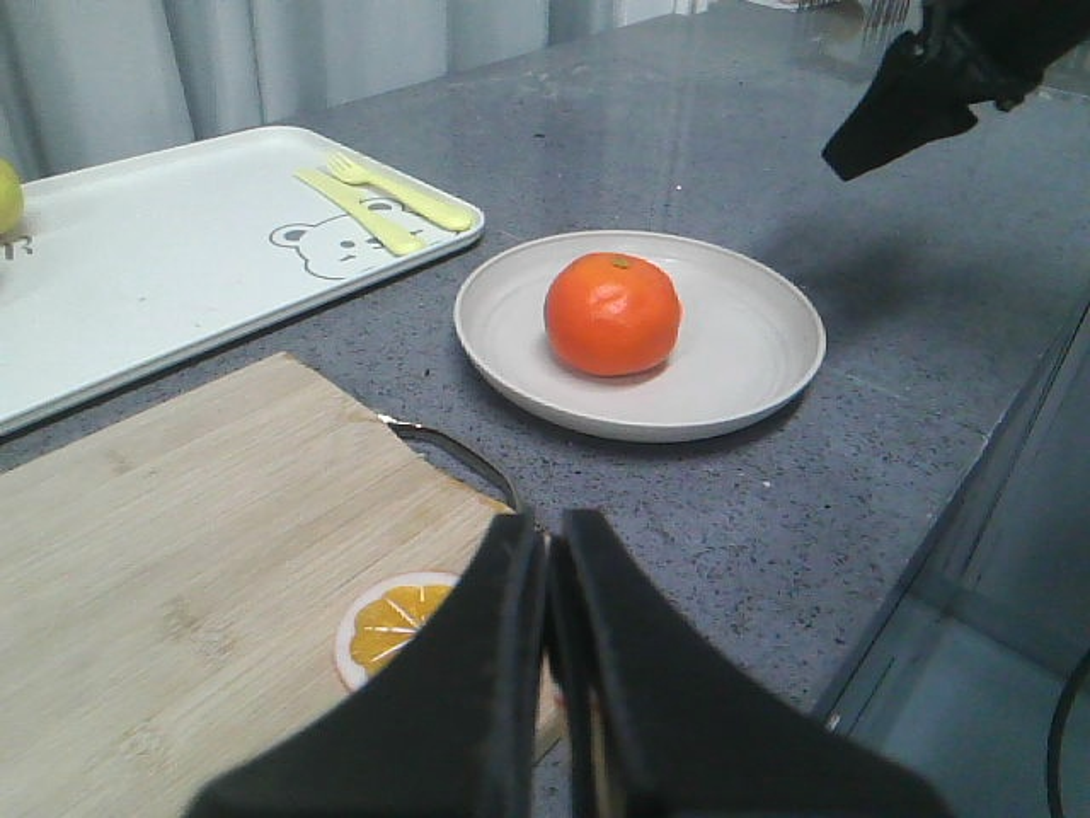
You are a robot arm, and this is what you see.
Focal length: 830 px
The span of the glossy orange near (610, 302) from edge to edge is 71 millimetres.
Of the tray near (149, 259) and the wooden cutting board near (191, 549), the more distant from the viewpoint is the tray.
